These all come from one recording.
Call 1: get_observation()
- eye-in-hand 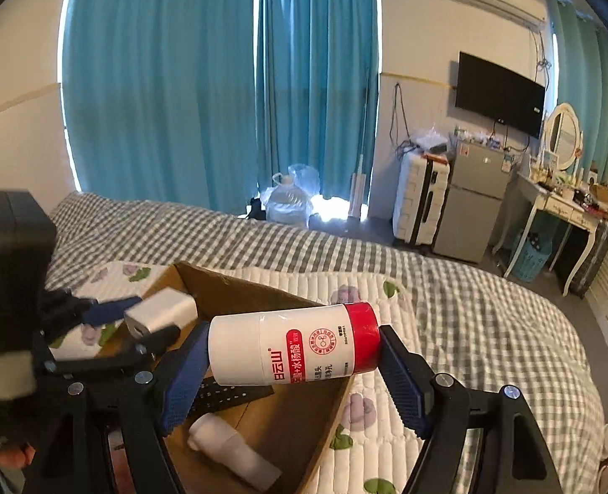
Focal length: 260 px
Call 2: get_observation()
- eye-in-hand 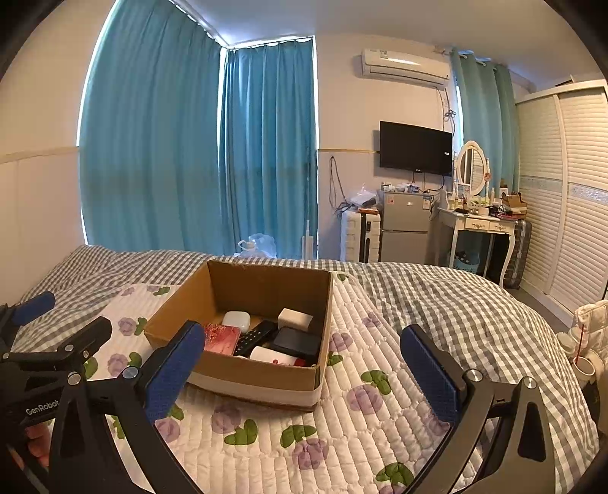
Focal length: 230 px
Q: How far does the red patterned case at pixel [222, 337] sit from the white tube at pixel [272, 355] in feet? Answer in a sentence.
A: The estimated distance from the red patterned case at pixel [222, 337] to the white tube at pixel [272, 355] is 0.3 ft.
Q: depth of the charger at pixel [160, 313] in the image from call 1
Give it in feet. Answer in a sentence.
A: From where the picture was taken, the charger at pixel [160, 313] in the image from call 1 is about 0.6 ft away.
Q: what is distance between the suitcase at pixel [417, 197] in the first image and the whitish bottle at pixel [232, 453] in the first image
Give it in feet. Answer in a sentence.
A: The distance from the suitcase at pixel [417, 197] in the first image to the whitish bottle at pixel [232, 453] in the first image is 5.0 ft.
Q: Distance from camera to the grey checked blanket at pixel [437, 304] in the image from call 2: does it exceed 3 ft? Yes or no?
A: No
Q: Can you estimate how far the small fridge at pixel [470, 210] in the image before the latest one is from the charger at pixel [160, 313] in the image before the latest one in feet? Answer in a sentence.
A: The charger at pixel [160, 313] in the image before the latest one and the small fridge at pixel [470, 210] in the image before the latest one sit about 5.5 ft from each other.
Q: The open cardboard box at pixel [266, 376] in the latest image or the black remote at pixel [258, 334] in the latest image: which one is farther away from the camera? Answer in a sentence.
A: From the camera's viewpoint, the farther of the open cardboard box at pixel [266, 376] in the latest image and the black remote at pixel [258, 334] in the latest image is the black remote.
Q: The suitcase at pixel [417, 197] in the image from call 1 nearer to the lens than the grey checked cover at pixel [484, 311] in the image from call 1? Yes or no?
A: No
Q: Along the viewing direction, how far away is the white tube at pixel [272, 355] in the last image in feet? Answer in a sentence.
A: Measured from the camera, the white tube at pixel [272, 355] in the last image is 1.0 ft away.
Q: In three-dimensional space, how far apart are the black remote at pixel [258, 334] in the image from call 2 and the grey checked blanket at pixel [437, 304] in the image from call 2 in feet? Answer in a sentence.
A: In the real scene, the black remote at pixel [258, 334] in the image from call 2 and the grey checked blanket at pixel [437, 304] in the image from call 2 are separated by 1.0 ft, point to point.
